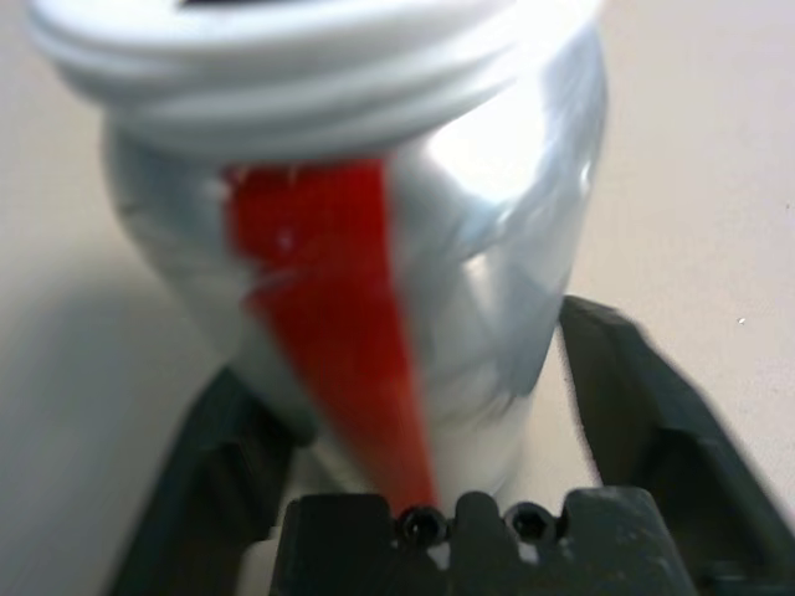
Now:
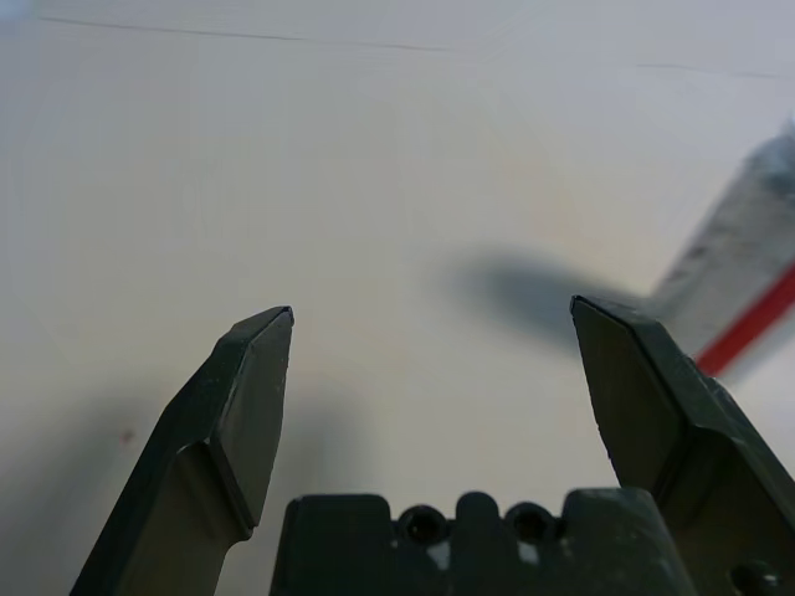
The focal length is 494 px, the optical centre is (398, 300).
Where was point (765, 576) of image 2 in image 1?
on the gripper
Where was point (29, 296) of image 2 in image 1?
out of view
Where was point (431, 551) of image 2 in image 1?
on the gripper
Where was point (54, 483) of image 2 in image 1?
out of view
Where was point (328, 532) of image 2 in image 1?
on the gripper
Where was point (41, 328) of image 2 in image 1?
out of view
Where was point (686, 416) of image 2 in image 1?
on the gripper
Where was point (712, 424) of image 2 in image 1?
on the gripper
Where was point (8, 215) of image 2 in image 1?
out of view
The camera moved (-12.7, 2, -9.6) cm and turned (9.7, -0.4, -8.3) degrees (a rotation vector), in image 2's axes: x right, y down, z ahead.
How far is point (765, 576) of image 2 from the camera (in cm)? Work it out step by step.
Same point in image 1: it moves with the camera, so can't triangulate
Estimated depth ≈ 6.1 cm
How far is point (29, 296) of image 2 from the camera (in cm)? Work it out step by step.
Same point in image 1: out of view, so can't triangulate
Estimated depth ≈ 20.2 cm
